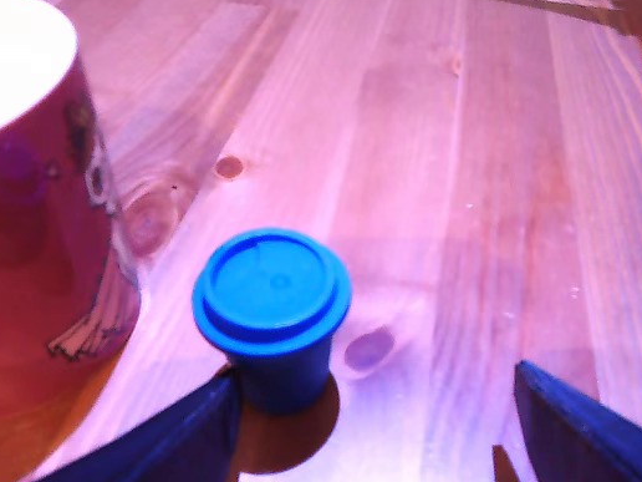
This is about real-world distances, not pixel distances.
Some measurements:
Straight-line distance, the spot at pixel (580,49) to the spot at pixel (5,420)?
approximately 30.3 centimetres
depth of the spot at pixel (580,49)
approximately 29.6 centimetres
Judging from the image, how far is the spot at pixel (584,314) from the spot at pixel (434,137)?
approximately 10.2 centimetres
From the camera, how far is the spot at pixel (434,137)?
approximately 24.0 centimetres
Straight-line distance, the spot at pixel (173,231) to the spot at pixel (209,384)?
approximately 9.3 centimetres
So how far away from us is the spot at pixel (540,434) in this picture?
approximately 10.7 centimetres
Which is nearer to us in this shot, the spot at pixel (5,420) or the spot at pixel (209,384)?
the spot at pixel (209,384)
